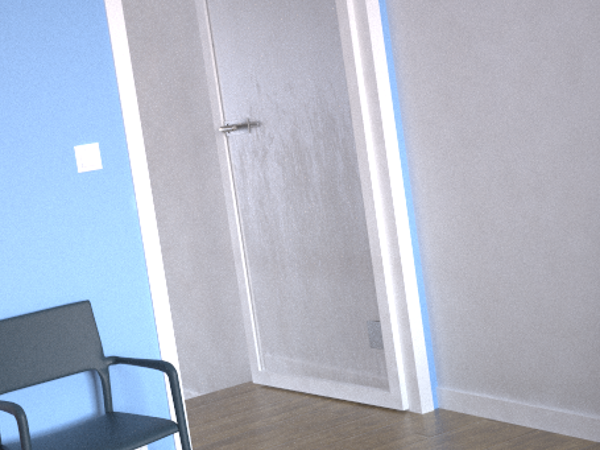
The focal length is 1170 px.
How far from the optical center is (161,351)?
3.61 metres

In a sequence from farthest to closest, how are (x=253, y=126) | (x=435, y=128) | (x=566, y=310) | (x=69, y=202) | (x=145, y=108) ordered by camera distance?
1. (x=145, y=108)
2. (x=253, y=126)
3. (x=435, y=128)
4. (x=566, y=310)
5. (x=69, y=202)

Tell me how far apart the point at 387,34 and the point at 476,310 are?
1.00 metres

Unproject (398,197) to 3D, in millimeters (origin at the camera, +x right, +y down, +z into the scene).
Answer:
(342, -96, 4126)

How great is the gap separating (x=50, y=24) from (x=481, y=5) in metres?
1.34

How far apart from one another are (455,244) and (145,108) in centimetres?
223

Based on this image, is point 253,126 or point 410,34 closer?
point 410,34

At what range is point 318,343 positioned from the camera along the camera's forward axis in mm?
4574

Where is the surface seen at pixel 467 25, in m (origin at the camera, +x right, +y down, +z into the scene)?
(0.53, -0.63, 3.79)

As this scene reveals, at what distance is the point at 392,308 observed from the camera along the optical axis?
13.8 ft

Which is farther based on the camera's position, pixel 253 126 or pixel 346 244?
pixel 253 126

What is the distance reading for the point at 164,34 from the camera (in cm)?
545

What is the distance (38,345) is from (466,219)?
1497 millimetres

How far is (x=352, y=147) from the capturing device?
4.21 m

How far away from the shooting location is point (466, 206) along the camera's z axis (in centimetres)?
395

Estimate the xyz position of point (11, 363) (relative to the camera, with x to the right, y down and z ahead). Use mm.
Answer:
(-820, 394, 3260)

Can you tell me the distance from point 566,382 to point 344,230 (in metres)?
1.02

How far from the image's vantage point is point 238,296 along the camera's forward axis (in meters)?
5.31

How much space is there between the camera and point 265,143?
4.61 meters

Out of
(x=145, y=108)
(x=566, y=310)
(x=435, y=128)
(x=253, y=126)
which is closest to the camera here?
(x=566, y=310)

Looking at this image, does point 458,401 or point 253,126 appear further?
point 253,126

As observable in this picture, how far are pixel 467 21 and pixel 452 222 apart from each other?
68 centimetres

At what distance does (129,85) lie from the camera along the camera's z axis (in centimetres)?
354
